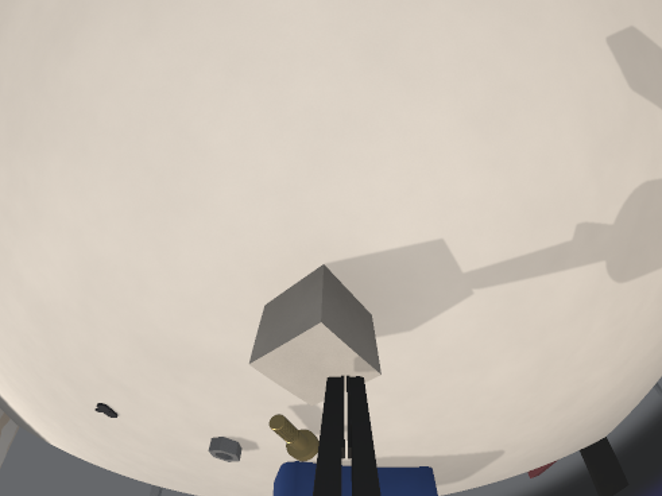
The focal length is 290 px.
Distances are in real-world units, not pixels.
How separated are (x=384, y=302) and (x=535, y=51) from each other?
0.160m

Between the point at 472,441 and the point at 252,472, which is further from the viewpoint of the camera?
the point at 252,472

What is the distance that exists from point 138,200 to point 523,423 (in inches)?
17.10

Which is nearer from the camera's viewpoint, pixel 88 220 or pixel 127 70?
pixel 127 70

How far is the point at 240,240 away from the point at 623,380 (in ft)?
1.714

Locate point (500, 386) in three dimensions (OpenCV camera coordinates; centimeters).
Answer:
(15.2, 12.2, 21.0)

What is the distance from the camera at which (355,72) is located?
4.25 inches

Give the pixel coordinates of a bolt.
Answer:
(295,438)

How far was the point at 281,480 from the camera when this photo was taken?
0.863 ft

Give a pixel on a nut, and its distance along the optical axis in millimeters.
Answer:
(225, 446), 243 millimeters

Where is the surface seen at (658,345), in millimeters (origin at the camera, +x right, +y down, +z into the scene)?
(475, 127, 210)

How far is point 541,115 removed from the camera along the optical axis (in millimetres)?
110

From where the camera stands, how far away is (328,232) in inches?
5.63

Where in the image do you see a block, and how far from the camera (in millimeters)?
[314, 337], 116 millimeters

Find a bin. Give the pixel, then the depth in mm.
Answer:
(397,489), 263 mm

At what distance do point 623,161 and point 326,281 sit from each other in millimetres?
203

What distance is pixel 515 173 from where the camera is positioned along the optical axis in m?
0.125

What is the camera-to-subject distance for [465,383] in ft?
0.669

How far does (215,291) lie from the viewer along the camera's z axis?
0.526ft

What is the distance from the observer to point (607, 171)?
11.8cm

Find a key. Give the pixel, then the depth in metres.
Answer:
(107, 410), 0.244 metres

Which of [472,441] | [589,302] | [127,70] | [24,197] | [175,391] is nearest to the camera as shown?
[127,70]
